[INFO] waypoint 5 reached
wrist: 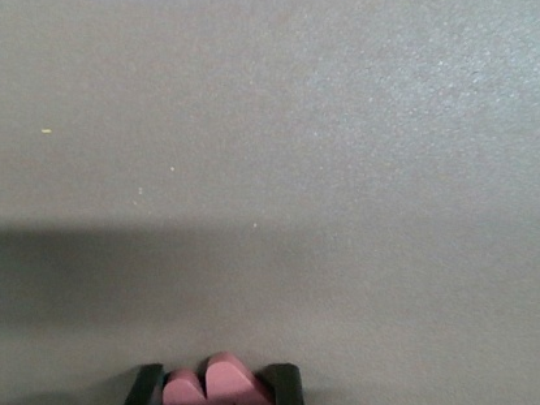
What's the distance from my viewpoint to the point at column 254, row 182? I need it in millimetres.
154
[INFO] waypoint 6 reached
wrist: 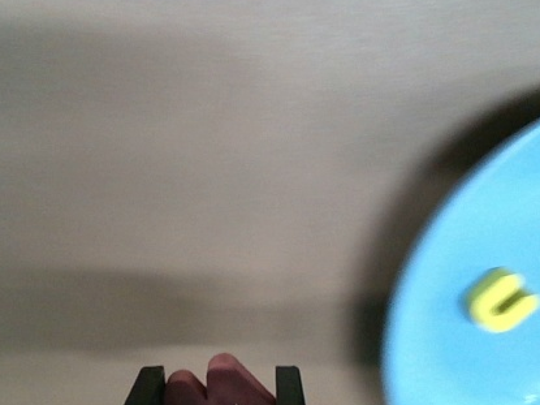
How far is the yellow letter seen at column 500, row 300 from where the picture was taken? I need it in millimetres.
212
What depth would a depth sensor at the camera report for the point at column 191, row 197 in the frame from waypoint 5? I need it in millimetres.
153
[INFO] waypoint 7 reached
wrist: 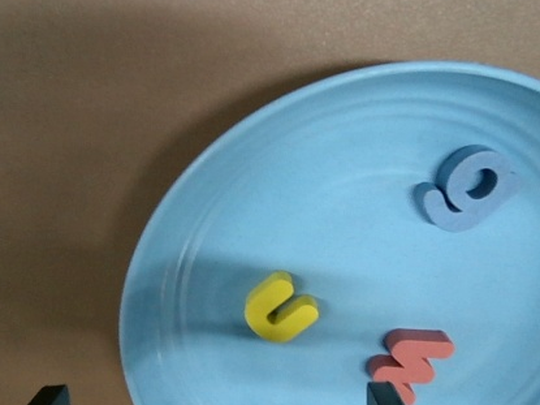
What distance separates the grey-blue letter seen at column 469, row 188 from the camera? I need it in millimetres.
184
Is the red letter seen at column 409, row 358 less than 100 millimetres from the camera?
no
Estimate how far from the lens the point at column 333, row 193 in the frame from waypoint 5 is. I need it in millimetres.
155
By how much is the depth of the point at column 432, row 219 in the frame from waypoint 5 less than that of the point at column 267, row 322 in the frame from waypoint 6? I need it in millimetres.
54
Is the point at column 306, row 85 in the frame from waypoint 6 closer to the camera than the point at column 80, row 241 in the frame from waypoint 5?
no
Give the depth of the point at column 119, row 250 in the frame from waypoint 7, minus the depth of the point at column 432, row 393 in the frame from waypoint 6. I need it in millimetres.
-40
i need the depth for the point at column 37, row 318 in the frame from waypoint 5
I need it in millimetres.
154
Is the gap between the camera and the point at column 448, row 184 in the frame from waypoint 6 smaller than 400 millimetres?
yes
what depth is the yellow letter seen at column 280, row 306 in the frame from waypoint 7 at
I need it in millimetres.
196
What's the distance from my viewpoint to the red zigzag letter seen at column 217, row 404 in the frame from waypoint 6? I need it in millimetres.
143
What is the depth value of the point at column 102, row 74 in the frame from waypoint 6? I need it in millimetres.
169
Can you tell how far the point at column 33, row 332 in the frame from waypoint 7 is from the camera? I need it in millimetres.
197
